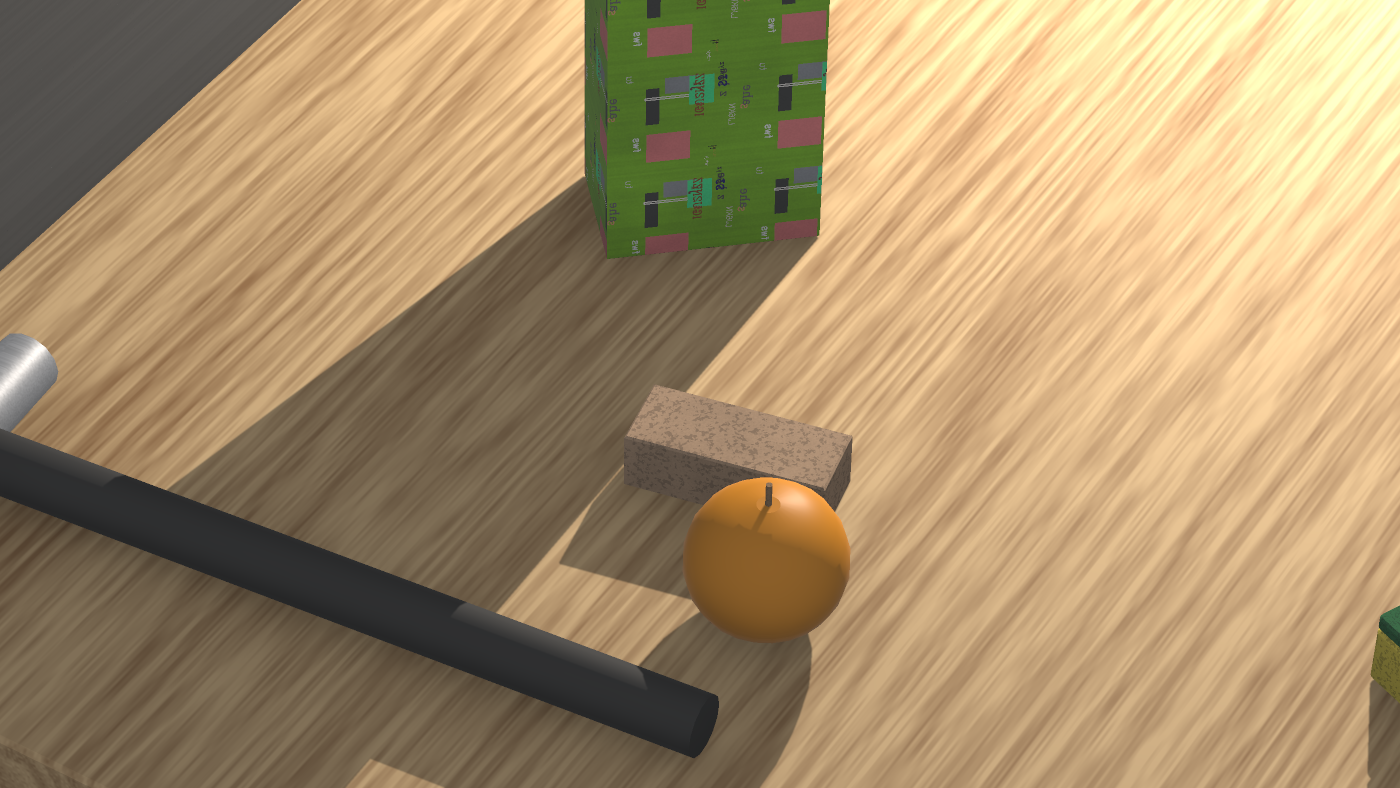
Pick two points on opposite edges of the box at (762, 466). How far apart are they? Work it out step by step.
Actual size ≈ 8.7 cm
Endpoints: (628, 431), (846, 488)
Size in pixels = sqrt((846 - 628)^2 + (488 - 431)^2) = 225 px
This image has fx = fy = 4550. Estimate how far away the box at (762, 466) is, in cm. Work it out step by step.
Depth = focal length * actual size / size in pixels = 4550 * 8.7 / 225 = 175.9 cm
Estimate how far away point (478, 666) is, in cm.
168.5
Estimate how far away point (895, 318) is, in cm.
185.3
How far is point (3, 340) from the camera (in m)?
1.798
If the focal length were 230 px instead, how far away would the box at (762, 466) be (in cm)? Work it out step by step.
Depth = focal length * actual size / size in pixels = 230 * 8.7 / 225 = 8.9 cm
